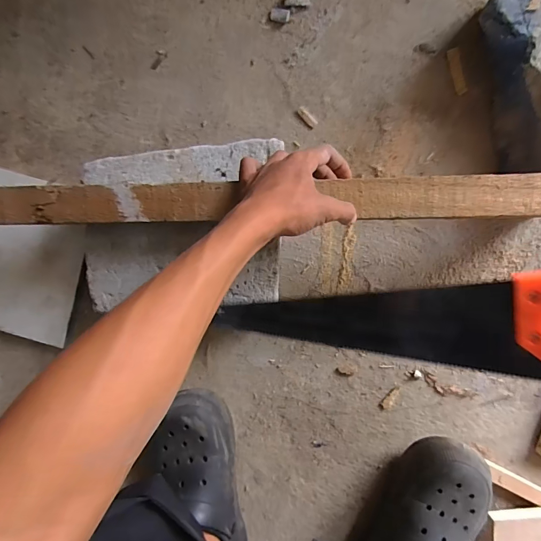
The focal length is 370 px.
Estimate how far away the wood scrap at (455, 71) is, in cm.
47.5
